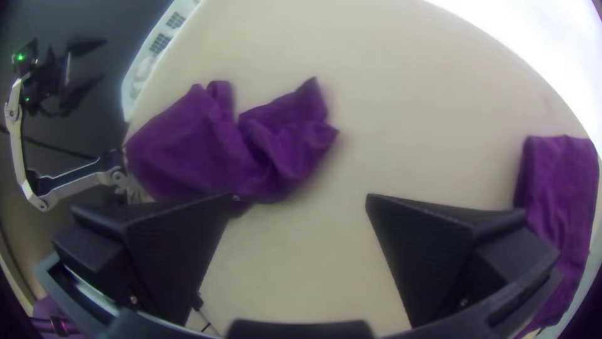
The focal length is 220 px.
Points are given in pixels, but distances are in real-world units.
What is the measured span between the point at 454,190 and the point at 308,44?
12.35 inches

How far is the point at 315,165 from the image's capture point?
28.9 cm

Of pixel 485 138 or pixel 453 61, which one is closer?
pixel 485 138

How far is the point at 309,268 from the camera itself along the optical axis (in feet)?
0.876

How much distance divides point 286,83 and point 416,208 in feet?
1.015

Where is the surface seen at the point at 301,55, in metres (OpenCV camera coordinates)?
(0.001, -0.148, 0.341)

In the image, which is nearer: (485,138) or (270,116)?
(485,138)

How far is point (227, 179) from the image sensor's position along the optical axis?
29.2 centimetres

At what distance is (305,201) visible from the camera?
29.0 cm

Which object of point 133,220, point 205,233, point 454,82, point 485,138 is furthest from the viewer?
point 454,82

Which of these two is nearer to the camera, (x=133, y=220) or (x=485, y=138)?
(x=133, y=220)

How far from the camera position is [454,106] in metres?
0.231

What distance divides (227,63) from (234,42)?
0.054m

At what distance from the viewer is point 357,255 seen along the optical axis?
0.809ft

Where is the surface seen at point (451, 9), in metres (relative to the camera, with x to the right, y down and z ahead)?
(0.256, -0.231, 0.247)

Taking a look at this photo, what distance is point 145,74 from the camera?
0.736 m

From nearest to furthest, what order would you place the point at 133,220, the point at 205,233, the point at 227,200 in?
the point at 133,220, the point at 205,233, the point at 227,200

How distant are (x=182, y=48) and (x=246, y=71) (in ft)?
1.032

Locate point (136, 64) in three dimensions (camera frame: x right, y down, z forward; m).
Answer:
(-0.800, -0.382, 0.763)

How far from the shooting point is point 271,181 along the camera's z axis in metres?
0.284

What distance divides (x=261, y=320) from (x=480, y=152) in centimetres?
42.3

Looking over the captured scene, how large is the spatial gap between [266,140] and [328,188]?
0.106 meters

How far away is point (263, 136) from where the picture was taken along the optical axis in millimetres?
293
